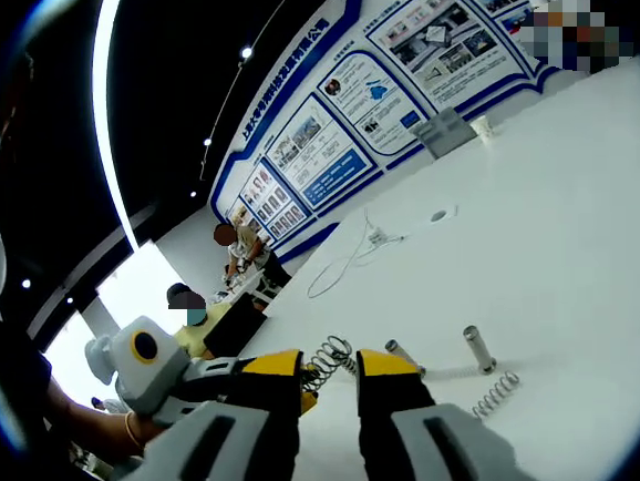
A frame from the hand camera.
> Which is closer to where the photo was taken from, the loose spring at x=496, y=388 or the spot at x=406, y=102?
The loose spring at x=496, y=388.
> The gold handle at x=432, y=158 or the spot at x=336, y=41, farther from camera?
Can't see any gold handle.
